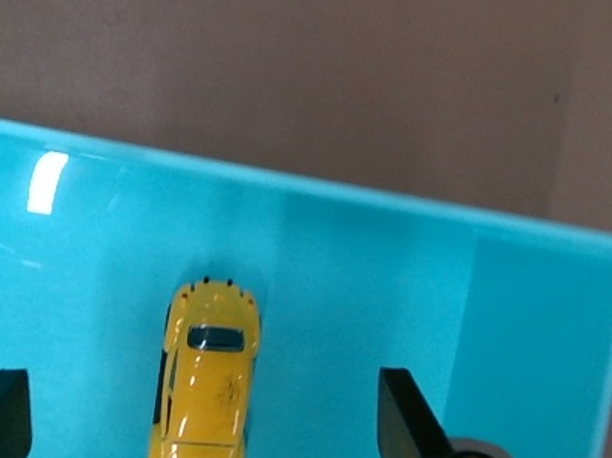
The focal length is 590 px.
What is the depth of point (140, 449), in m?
0.300
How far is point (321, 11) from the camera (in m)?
0.307
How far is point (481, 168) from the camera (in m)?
0.320
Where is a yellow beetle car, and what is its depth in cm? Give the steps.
Location: (212, 337)
Edges: (158, 382), (249, 393)
Span in pixels = sqrt((249 - 158)^2 + (393 - 382)^2) = 92 px
True span ≈ 4.1 cm
Depth = focal length * true span / span in pixels = 590 * 4.1 / 92 = 26.3 cm
